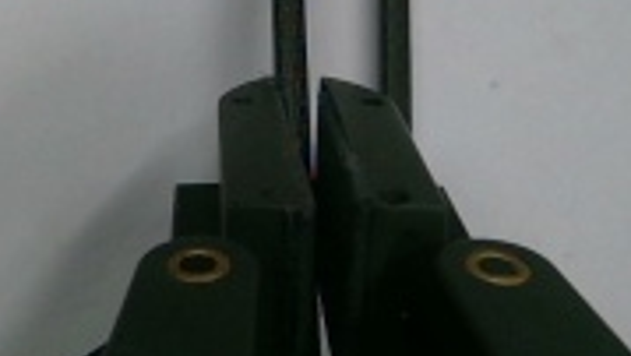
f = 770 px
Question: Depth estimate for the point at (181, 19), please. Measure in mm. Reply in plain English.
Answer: The estimated depth of the point at (181, 19) from the camera is 139mm.

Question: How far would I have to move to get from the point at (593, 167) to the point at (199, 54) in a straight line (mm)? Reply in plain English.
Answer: The distance of the point at (593, 167) from the point at (199, 54) is about 72mm.

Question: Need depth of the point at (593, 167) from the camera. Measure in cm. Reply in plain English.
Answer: In camera coordinates, the point at (593, 167) has a depth of 13.9cm.

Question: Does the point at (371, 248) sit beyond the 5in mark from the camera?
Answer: nope

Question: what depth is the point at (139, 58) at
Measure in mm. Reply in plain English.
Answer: The camera sees the point at (139, 58) at a depth of 135mm.

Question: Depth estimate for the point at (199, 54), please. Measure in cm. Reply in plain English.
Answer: The z-distance from the camera to the point at (199, 54) is 13.7cm.

